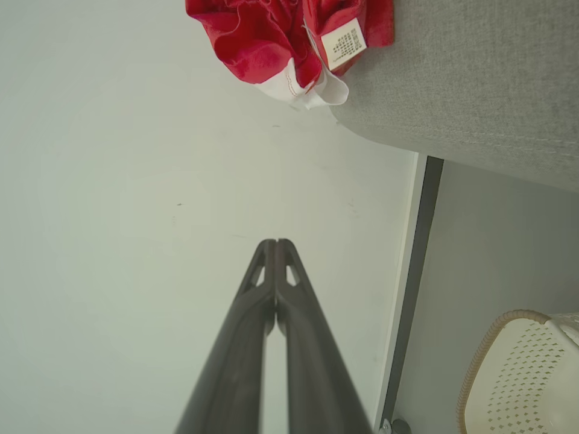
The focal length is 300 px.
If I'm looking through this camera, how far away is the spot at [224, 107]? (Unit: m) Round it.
0.58 meters
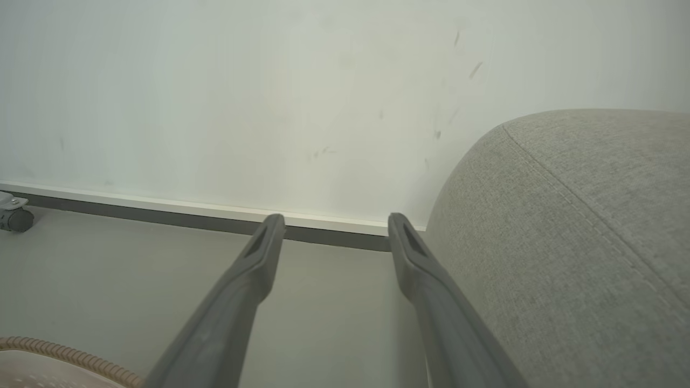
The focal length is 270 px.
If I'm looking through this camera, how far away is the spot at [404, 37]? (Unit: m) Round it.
0.35 meters
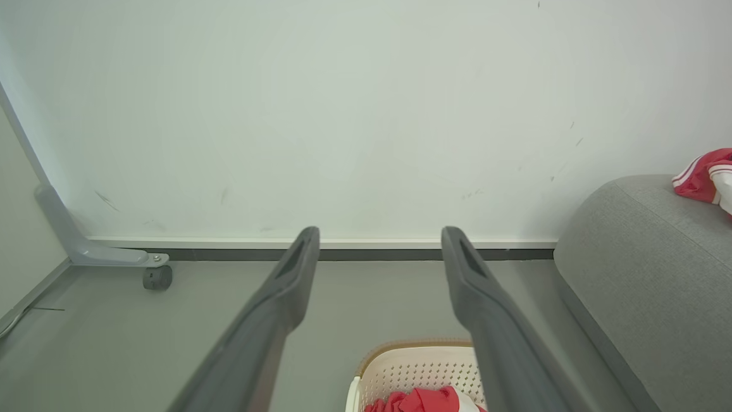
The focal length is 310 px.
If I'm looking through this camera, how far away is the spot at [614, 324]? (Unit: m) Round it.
0.50 meters
